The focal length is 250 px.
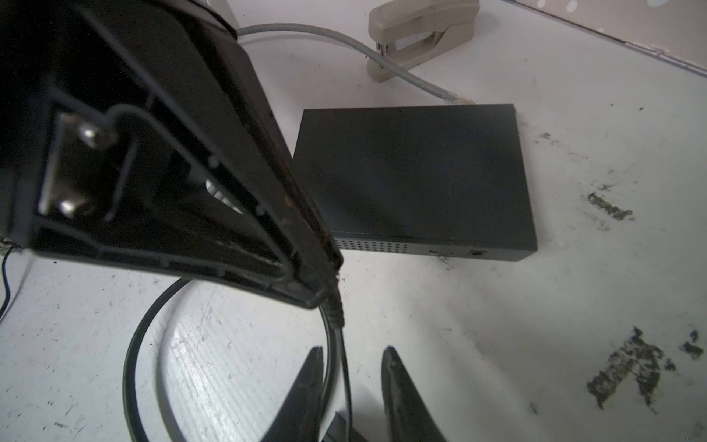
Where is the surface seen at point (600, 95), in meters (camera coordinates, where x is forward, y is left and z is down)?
(0.199, -0.200, -0.092)

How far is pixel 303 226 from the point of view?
74 mm

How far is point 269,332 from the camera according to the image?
16.8cm

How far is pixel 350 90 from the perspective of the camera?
0.786 ft

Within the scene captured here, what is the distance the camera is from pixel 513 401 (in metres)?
0.14

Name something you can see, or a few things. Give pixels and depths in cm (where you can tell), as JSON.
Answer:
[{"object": "cable", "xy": [332, 364]}, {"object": "switch", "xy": [413, 172], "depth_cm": 16.9}, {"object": "beige stapler", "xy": [421, 27], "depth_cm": 20.9}]

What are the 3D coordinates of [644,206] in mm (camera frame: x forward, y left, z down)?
(164, -194, -6)

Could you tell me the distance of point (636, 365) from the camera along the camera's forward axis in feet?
0.44

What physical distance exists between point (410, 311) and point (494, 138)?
4.87 inches

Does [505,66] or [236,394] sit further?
[505,66]

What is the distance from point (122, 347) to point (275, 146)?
8.10 inches

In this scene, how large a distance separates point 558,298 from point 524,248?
4.2 cm

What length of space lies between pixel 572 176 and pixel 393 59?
17.1 centimetres

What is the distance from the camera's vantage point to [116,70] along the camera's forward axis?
0.05 metres

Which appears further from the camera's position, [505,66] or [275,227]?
[505,66]

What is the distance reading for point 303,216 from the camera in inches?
3.06

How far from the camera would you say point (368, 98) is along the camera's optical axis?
233 mm

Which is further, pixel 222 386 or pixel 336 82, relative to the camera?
pixel 336 82
